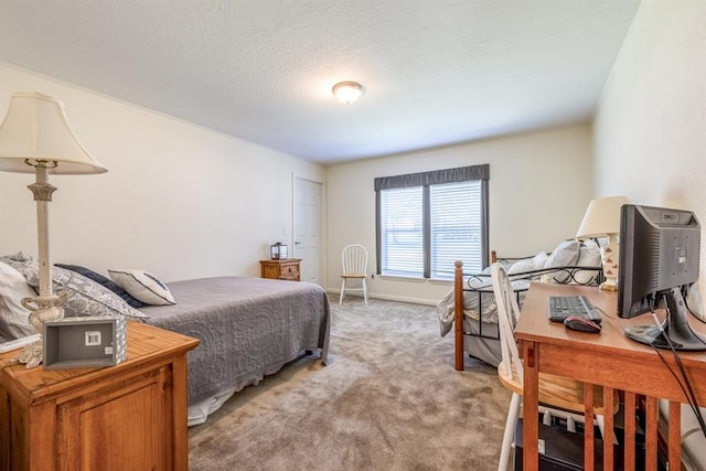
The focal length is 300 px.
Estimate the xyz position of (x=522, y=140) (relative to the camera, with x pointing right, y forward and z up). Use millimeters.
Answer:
(2197, 3904, 1231)

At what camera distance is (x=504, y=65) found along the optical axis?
2.29 meters

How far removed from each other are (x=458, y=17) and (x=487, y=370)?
249 cm

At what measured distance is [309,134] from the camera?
3.80m

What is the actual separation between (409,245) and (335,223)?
1417mm

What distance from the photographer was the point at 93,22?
5.90ft

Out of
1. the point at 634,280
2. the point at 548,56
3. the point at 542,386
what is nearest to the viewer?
the point at 634,280

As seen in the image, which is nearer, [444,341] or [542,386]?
[542,386]

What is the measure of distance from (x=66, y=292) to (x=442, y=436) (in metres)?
1.81

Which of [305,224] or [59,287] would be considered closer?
[59,287]

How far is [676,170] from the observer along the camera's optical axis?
4.31 ft

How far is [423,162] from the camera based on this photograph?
4629 mm

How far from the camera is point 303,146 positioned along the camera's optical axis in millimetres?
4312

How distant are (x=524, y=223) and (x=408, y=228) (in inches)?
63.9

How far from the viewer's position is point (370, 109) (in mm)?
3082

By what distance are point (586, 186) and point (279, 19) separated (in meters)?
3.73

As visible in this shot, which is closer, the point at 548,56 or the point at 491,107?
the point at 548,56

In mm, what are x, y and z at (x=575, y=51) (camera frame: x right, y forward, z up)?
(1561, 2113, 1293)

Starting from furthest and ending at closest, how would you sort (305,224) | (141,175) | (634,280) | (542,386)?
(305,224), (141,175), (542,386), (634,280)

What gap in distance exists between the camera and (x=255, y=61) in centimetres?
221

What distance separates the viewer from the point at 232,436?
164 cm

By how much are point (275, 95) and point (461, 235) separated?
309 centimetres

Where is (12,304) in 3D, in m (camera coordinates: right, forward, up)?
(-1.40, 1.24, -0.29)
